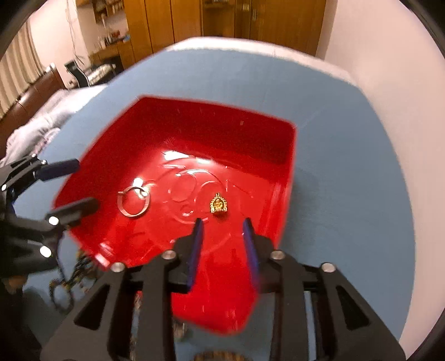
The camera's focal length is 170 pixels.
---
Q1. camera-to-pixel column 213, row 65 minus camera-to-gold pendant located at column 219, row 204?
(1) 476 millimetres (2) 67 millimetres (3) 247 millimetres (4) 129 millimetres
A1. 3

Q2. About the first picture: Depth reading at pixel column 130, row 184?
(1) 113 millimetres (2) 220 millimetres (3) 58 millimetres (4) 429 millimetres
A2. 2

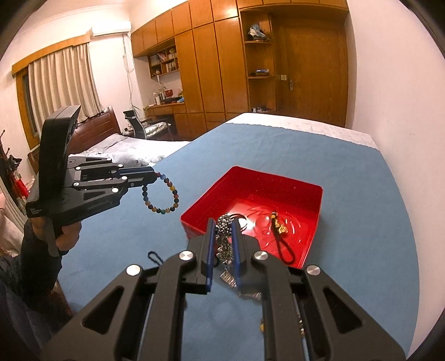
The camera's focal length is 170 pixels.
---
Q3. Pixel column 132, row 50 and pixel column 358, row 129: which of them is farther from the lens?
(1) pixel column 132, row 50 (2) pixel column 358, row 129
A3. 1

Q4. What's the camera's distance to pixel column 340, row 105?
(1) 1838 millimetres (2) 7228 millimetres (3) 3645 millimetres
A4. 1

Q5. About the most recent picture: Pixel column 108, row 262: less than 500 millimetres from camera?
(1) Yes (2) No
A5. 1

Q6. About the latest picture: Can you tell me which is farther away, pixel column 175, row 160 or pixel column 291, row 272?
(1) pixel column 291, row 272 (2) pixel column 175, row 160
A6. 2

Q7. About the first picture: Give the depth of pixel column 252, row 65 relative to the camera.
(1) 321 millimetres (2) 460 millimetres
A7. 2

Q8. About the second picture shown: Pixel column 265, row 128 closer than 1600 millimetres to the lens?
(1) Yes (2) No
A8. 1

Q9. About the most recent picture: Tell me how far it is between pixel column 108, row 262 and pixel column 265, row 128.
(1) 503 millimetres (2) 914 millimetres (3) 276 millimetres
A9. 2

